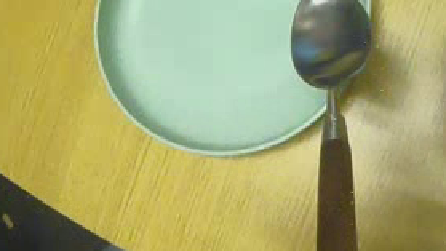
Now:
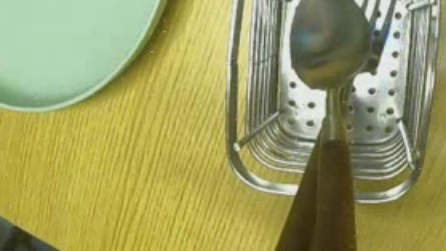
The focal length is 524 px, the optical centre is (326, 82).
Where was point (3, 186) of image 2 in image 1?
[162, 233]
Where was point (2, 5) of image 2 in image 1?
[181, 57]
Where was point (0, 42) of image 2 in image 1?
[178, 91]
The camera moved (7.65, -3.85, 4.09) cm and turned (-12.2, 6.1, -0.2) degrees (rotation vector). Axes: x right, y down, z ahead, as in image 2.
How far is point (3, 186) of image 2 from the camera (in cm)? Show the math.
Match in image 1: (162, 233)
Lens distortion: too large to triangulate
Depth by eye ≈ 32.8 cm
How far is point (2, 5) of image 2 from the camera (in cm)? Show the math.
Match in image 1: (181, 57)
Lens distortion: too large to triangulate
Depth by eye ≈ 30.4 cm
